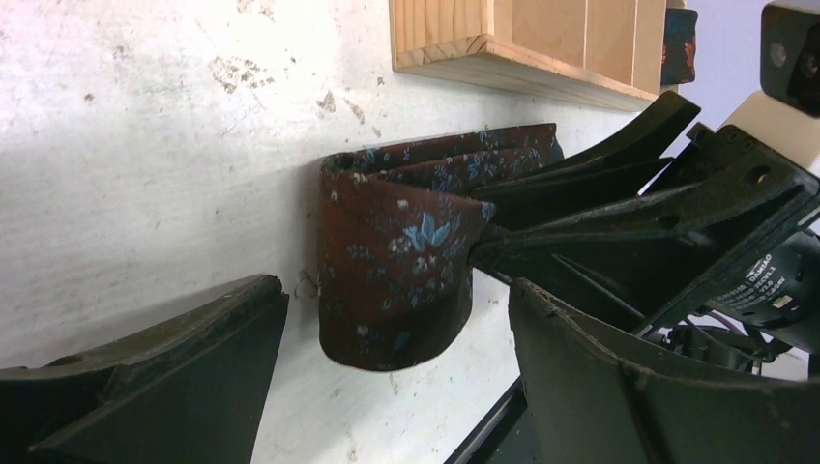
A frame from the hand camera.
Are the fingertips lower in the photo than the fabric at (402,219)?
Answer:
Yes.
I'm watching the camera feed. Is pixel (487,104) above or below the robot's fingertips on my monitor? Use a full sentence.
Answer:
Pixel (487,104) appears above the robot's fingertips in the 2D image.
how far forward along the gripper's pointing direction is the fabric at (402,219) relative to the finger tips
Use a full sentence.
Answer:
Ignoring sideways offset, the fabric at (402,219) is ahead of the fingertips along the gripper's axis by 14 mm.
